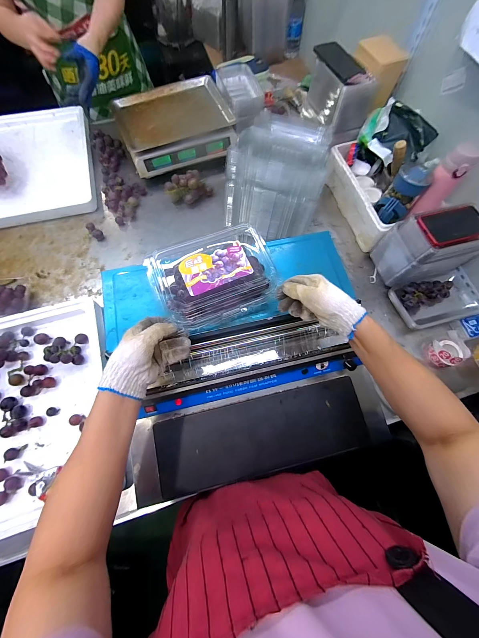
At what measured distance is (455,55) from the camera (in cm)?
58.3

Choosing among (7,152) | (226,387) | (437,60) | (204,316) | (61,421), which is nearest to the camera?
(204,316)

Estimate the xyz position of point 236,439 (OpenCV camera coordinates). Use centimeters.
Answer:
(-0.6, 22.8, 46.3)

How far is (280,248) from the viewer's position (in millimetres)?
526

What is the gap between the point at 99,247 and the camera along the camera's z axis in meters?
0.720

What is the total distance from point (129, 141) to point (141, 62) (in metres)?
0.539

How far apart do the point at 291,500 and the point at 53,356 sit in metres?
0.563

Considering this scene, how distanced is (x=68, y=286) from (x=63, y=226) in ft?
0.672

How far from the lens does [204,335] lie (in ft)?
1.410

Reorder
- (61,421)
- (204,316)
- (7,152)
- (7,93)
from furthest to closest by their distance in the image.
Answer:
(7,93)
(7,152)
(61,421)
(204,316)

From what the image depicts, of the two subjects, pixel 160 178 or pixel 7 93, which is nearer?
pixel 160 178

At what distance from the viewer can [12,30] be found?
0.735 metres

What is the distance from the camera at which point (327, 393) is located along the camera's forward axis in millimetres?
479

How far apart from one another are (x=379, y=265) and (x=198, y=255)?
1.858 feet

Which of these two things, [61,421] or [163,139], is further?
[163,139]

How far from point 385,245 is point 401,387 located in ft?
1.550

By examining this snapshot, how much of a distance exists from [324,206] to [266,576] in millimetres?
939

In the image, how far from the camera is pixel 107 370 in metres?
0.310

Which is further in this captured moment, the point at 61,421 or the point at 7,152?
the point at 7,152

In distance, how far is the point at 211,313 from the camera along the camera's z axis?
418 millimetres

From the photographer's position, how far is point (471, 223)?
590 mm

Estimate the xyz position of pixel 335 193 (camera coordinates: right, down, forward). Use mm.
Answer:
(319, -419, 814)

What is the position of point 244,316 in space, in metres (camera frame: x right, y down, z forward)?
(0.009, -0.004, 0.466)
